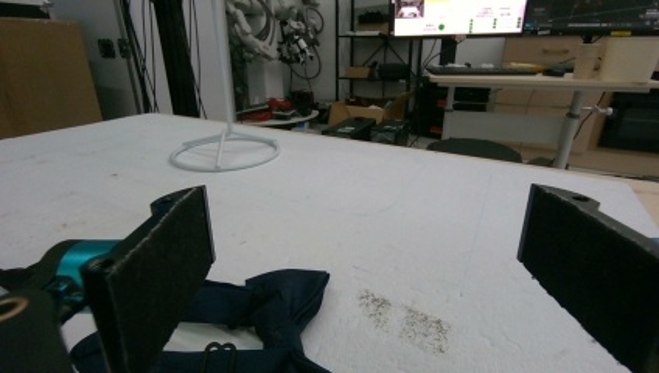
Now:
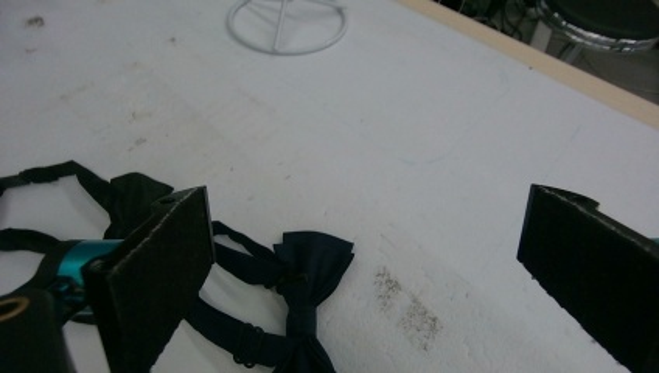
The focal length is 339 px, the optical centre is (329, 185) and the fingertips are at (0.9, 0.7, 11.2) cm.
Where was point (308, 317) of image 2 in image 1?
[290, 332]
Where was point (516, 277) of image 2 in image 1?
[500, 270]
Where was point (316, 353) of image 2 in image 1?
[308, 367]
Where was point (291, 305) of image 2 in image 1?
[265, 331]
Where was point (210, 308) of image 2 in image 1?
[169, 352]
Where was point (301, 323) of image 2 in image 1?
[283, 338]
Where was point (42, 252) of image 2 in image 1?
out of view
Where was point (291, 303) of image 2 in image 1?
[265, 330]
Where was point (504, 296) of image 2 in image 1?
[498, 287]
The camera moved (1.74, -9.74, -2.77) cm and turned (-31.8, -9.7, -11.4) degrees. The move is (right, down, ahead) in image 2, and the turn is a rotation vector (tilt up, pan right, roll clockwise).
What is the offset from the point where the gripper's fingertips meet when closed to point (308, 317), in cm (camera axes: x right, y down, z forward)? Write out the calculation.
Match in image 1: (290, 332)
Lens distortion: small
Without the rotation = (290, 332) rotated by (31.8, 9.7, 11.4) degrees = (342, 132)
Shift in y = 132 - 317 = -185 px
Pixels from centre = 132 - 185 = -53 px
Depth = (focal length * move down - pixels from centre * move ahead) / shift = (339 * (-9.74) - (-53) * (-2.77)) / (-185) = (-3301.86 - 146.81) / (-185) = -3448.67 / (-185) = 18.6 cm
Right of the camera = (x - centre x) * depth / focal length = (308 - 329) * 18.6 / 339 = -1.2 cm
Down from the camera = (y - centre y) * depth / focal length = (317 - 185) * 18.6 / 339 = 7.2 cm
From the fingertips = (right, down, depth) - fingertips = (-1.2, 7.2, 18.6) - (0.9, 0.7, 11.2) = (-2.1, 6.5, 7.4) cm
Between the fingers? no
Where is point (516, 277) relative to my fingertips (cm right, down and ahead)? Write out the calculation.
Match in image 1: (500, 270)
Lens distortion: small
Without the rotation = (500, 270) rotated by (31.8, 9.7, 11.4) degrees = (574, 119)
Shift in y = 119 - 277 = -158 px
Pixels from centre = 119 - 185 = -66 px
Depth = (focal length * move down - pixels from centre * move ahead) / shift = (339 * (-9.74) - (-66) * (-2.77)) / (-158) = (-3301.86 - 182.82) / (-158) = -3484.68 / (-158) = 22.1 cm
Right of the camera: about 12.4 cm
Down from the camera: about 6.0 cm
From the fingertips = (right, down, depth) - fingertips = (12.4, 6.0, 22.1) - (0.9, 0.7, 11.2) = (11.5, 5.3, 10.9) cm
Between the fingers? no
